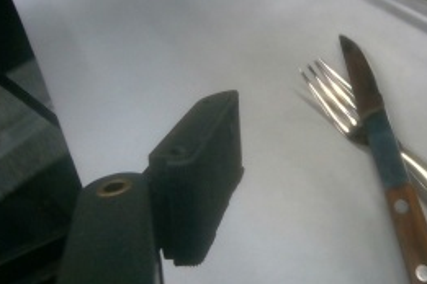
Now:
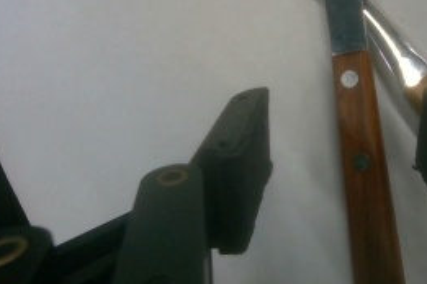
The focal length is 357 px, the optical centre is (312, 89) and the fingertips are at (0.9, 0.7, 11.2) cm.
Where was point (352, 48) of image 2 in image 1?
[399, 182]
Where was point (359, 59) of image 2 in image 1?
[405, 190]
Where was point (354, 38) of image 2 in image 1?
[399, 175]
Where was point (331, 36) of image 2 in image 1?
[380, 176]
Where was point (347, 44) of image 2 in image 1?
[394, 181]
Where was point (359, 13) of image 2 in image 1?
[398, 156]
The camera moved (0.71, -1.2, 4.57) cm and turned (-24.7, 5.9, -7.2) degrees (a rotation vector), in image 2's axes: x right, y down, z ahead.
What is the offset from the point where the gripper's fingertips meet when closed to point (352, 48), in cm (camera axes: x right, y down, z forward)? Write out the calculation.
Same point in image 1: (399, 182)
Lens distortion: small
Corrected for the turn = (399, 182) rotated by (24.7, -5.9, 7.2) degrees = (357, 33)
Shift in y = 33 - 48 = -15 px
Pixels from centre = 33 - 89 = -56 px
Depth = (focal length * move down - pixels from centre * move ahead) / shift = (357 * (-1.2) - (-56) * 4.57) / (-15) = (-428.4 - (-255.92)) / (-15) = -172.48 / (-15) = 11.5 cm
Right of the camera = (x - centre x) * depth / focal length = (352 - 312) * 11.5 / 357 = 1.3 cm
Down from the camera = (y - centre y) * depth / focal length = (48 - 89) * 11.5 / 357 = -1.3 cm
Offset = (right, down, depth) - fingertips = (1.3, -1.3, 11.5) - (0.9, 0.7, 11.2) = (0.4, -2.0, 0.3) cm
Would closing now pinch that exact spot? no
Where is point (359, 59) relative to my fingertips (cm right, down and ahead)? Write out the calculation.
Same point in image 1: (405, 190)
Lens distortion: small
Corrected for the turn = (405, 190) rotated by (24.7, -5.9, 7.2) degrees = (361, 41)
Shift in y = 41 - 59 = -18 px
Pixels from centre = 41 - 89 = -48 px
Depth = (focal length * move down - pixels from centre * move ahead) / shift = (357 * (-1.2) - (-48) * 4.57) / (-18) = (-428.4 - (-219.36)) / (-18) = -209.04 / (-18) = 11.6 cm
Right of the camera = (x - centre x) * depth / focal length = (359 - 312) * 11.6 / 357 = 1.5 cm
Down from the camera = (y - centre y) * depth / focal length = (59 - 89) * 11.6 / 357 = -1.0 cm
Offset = (right, down, depth) - fingertips = (1.5, -1.0, 11.6) - (0.9, 0.7, 11.2) = (0.6, -1.7, 0.4) cm
Would closing now pinch that exact spot? maybe
